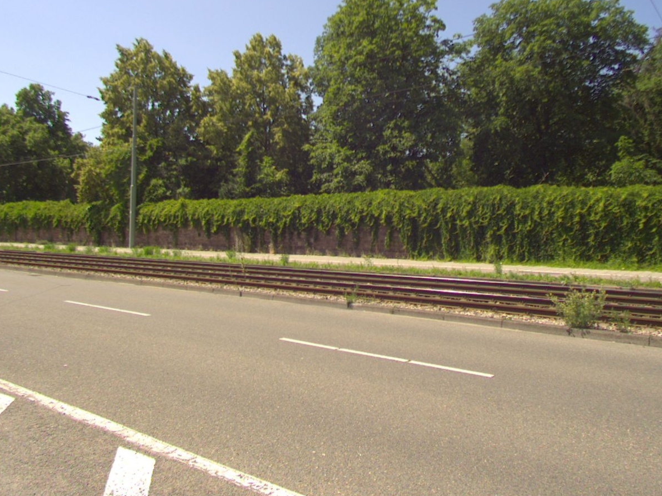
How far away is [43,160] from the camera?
197ft

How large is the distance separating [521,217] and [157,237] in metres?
23.8

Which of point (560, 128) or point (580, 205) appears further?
point (560, 128)

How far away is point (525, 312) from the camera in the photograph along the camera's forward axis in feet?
33.4

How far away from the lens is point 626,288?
13923 millimetres

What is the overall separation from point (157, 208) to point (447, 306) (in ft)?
92.1

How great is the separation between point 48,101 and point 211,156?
3782 centimetres

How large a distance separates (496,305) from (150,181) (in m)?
32.0

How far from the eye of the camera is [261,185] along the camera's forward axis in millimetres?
32878

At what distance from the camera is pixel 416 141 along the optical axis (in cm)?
2654

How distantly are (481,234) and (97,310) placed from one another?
617 inches

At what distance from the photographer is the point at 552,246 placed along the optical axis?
20082mm

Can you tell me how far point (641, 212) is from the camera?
59.9 ft

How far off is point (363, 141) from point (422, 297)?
17.1 m

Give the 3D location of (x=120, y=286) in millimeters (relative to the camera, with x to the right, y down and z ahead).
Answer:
(-5519, 979, 14587)

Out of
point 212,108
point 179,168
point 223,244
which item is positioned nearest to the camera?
point 223,244

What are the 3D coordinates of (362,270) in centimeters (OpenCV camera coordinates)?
(106, 74, 1912)

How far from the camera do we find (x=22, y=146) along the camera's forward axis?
57.0m

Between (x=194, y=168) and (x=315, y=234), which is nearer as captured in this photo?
(x=315, y=234)

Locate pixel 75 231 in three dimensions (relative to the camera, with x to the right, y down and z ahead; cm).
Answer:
(-1949, -121, 4218)

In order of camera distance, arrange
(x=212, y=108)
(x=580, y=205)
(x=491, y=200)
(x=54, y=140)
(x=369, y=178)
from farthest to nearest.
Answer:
(x=54, y=140) → (x=212, y=108) → (x=369, y=178) → (x=491, y=200) → (x=580, y=205)

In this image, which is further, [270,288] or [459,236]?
[459,236]

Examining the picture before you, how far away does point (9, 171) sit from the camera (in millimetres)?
57466
